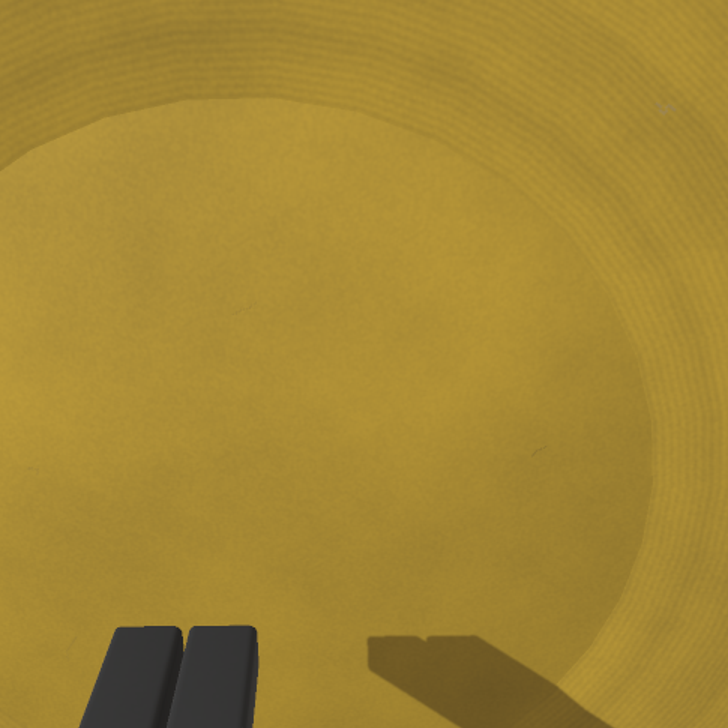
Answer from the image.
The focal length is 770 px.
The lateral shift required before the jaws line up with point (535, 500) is 6 cm to the right.
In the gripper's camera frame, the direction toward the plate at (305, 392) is up.
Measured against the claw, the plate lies right.
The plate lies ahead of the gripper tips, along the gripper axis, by 3 cm.
